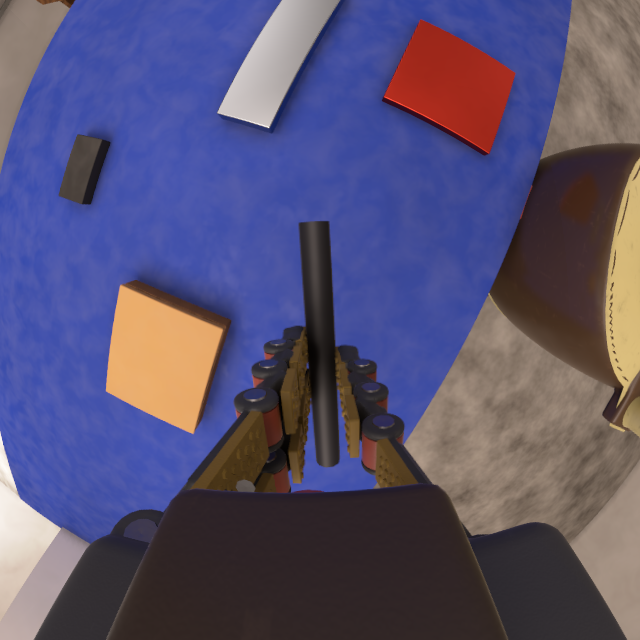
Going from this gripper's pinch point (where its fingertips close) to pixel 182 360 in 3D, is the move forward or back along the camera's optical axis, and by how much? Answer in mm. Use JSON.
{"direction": "forward", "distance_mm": 226}

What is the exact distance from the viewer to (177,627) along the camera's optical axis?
1.4 centimetres

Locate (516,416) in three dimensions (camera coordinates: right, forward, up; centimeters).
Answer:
(106.0, 142.9, -52.1)

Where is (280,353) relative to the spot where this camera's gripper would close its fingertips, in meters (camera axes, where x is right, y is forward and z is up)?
(-0.019, -0.025, 0.014)

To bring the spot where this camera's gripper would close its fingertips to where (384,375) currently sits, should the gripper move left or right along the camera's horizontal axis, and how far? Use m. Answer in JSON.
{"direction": "right", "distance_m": 0.091}

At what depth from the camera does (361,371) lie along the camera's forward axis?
0.481 feet

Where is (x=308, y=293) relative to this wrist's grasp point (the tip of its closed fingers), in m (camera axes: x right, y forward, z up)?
(-0.007, -0.004, 0.043)

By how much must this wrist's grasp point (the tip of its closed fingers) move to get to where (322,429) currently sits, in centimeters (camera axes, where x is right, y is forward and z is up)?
(0.0, 1.6, -3.7)

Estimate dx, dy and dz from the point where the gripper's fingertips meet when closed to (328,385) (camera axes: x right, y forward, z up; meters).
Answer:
(0.003, 0.008, -0.008)

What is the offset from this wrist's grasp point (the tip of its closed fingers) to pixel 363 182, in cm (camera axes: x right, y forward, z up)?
(5.4, 20.6, 20.3)

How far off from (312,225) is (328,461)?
0.468 ft

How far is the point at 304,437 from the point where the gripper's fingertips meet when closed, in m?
0.038

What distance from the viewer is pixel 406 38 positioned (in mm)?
309

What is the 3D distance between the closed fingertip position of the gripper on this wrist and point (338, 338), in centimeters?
26.4

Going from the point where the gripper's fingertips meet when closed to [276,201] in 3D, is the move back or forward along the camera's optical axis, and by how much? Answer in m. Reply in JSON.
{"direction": "forward", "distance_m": 0.213}

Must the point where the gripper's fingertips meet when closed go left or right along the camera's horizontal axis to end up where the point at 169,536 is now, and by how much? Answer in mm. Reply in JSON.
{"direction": "left", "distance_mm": 16}

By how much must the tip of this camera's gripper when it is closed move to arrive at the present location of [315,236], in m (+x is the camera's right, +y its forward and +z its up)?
(-0.004, -0.013, 0.070)

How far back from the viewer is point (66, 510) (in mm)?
578
